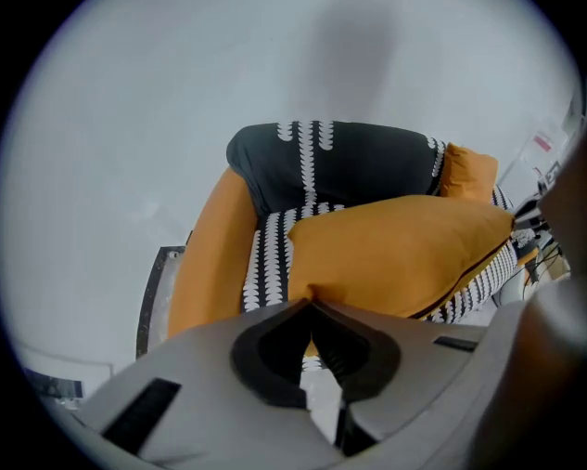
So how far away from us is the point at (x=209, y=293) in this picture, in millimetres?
Around 243 mm
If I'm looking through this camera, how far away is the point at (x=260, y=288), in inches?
Around 14.5 in
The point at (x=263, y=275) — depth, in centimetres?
Around 39.0 cm
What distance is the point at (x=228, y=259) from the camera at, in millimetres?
Around 314 mm
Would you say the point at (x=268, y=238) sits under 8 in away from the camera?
No
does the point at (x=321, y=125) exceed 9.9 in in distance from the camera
Yes
